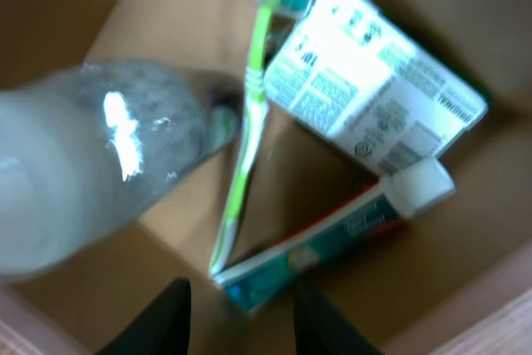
1. If the green toothbrush at (244, 148) were pushed toward the left edge of the photo, would it get horizontally farther from the white printed packet at (370, 85)?
Yes.
2. Suppose a tracker confused the two and placed the white printed packet at (370, 85) at the green toothbrush at (244, 148)'s location. In the image, is its error toward the left or right?
Left.
